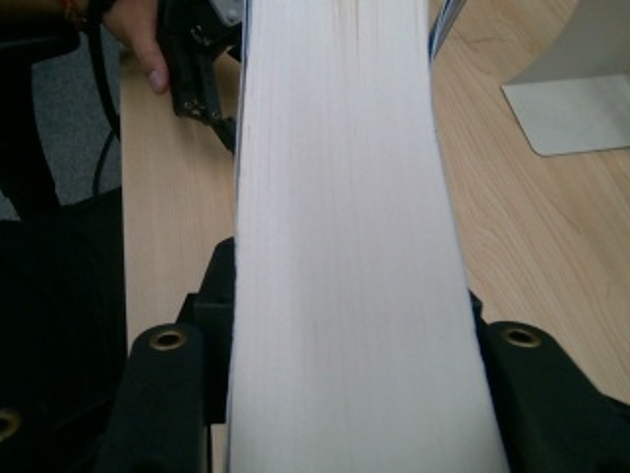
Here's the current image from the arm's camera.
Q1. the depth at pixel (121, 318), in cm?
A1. 35

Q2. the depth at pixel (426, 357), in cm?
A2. 7

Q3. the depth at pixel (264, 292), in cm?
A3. 7

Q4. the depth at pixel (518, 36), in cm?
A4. 46

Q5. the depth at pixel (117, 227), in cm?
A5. 37

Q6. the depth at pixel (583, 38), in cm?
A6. 39

